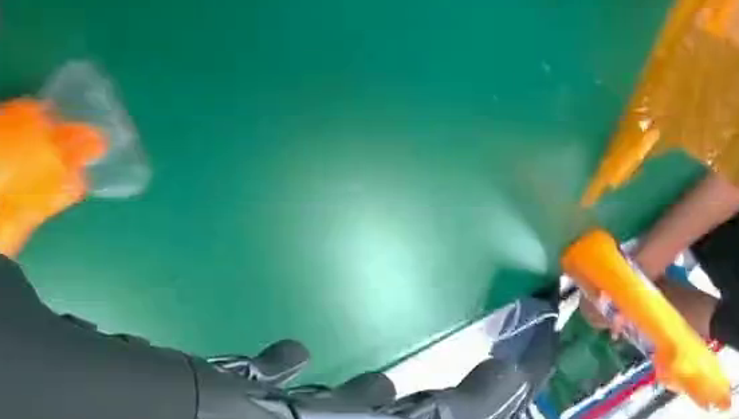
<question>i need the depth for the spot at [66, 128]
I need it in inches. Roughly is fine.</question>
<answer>9 inches.</answer>
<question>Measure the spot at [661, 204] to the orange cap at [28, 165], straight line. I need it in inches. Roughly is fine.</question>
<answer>I'd say 31 inches.</answer>
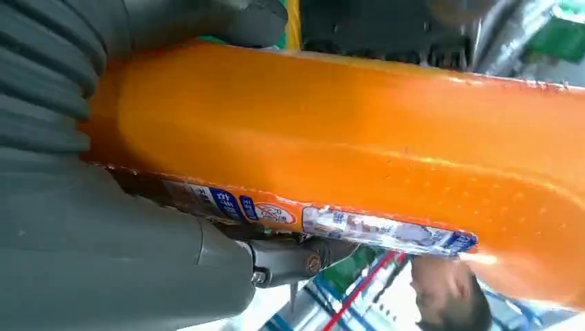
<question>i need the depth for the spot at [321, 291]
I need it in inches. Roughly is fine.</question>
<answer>78 inches.</answer>
